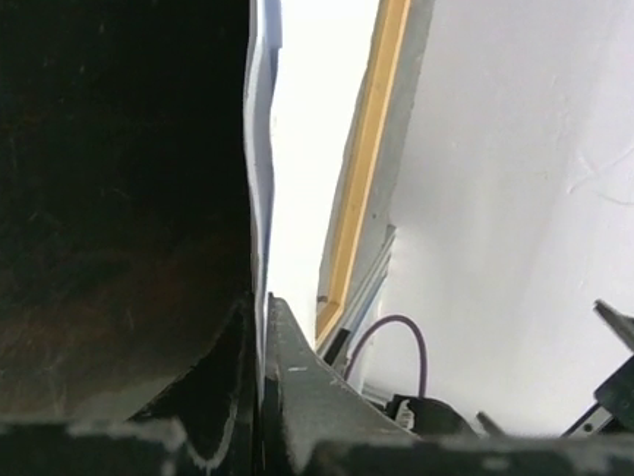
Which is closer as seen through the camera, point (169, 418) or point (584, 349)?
point (169, 418)

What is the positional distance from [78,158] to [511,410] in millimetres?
824

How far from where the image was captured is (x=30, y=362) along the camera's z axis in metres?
0.178

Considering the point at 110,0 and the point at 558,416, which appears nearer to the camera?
the point at 110,0

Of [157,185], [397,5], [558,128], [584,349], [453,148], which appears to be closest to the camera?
[157,185]

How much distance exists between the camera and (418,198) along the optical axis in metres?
0.797

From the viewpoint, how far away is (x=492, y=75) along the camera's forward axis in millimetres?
699

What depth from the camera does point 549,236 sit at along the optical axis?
2.499 feet

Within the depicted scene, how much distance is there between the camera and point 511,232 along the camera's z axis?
2.546ft

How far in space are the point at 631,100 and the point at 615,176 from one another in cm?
8.3

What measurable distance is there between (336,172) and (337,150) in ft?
0.059

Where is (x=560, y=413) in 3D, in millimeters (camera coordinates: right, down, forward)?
(316, 230, 854)

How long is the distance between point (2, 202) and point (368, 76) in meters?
0.345

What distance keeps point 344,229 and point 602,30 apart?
35.3cm

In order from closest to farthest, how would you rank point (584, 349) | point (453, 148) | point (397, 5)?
1. point (397, 5)
2. point (453, 148)
3. point (584, 349)

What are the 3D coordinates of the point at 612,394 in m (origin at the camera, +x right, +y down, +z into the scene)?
(0.183, 0.098, 0.409)

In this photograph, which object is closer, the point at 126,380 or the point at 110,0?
the point at 110,0

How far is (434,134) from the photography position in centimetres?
75.1

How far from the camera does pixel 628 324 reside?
371mm

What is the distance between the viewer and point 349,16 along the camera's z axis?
1.210 feet

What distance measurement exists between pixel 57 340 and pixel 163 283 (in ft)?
0.204

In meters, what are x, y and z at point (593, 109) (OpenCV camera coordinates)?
(0.287, -0.135, 0.681)

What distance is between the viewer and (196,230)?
0.852ft
